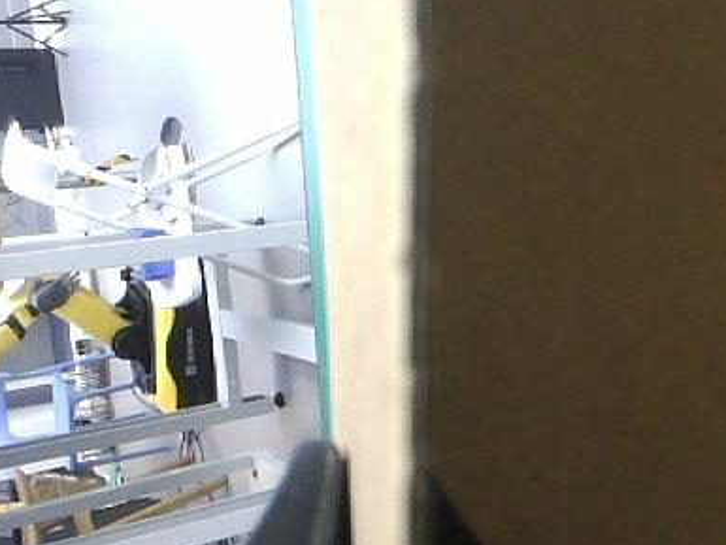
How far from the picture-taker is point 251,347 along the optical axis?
2772 mm

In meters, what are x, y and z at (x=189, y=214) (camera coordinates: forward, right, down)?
(2.112, -0.395, -0.133)

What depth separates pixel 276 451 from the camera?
9.089 ft

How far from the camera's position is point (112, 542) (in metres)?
1.68

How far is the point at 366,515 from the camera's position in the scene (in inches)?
4.02

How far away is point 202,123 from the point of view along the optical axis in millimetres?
2985

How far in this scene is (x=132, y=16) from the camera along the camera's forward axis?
3503 millimetres

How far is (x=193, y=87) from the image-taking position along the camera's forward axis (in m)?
3.03

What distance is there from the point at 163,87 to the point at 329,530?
336.3 cm

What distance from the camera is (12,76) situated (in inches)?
185.68

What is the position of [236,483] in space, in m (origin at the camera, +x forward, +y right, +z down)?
(2.806, -0.380, 0.636)

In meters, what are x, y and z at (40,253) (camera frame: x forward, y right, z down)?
(1.611, -0.558, -0.033)

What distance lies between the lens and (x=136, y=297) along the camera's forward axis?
3.18 metres
